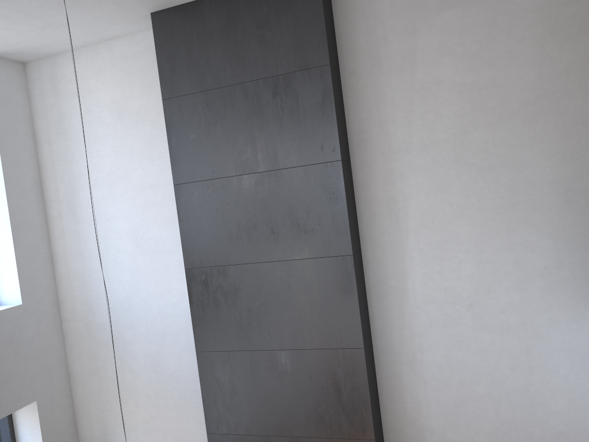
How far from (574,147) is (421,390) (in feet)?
7.25

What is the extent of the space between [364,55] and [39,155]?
346 centimetres

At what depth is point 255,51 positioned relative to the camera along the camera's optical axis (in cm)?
407

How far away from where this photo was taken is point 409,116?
159 inches

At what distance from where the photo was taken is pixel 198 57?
4237 millimetres

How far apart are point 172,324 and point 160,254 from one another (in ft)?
2.26

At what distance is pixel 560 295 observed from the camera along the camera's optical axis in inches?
149

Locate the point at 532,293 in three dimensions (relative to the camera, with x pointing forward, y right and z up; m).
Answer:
(3.84, 1.80, -0.54)

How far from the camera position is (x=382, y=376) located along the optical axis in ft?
14.0

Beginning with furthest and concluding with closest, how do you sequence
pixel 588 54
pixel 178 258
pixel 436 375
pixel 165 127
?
pixel 178 258 → pixel 165 127 → pixel 436 375 → pixel 588 54

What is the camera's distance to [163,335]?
16.2 feet

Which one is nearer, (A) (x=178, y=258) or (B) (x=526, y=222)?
(B) (x=526, y=222)

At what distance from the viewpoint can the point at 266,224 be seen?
4157 millimetres

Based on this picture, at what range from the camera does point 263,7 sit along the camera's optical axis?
4.02 metres

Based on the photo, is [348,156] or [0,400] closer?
[348,156]

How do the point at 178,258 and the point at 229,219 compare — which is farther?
the point at 178,258

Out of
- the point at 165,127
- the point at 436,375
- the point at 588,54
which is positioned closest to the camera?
the point at 588,54

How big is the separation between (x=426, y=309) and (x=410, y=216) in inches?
30.0

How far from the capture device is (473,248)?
395 cm

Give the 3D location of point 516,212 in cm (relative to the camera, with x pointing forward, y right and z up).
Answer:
(384, 167, 7)

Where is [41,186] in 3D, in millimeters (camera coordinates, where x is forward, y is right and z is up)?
(5272, -2613, 360)

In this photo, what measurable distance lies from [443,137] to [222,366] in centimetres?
263

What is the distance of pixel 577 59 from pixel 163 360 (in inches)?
171
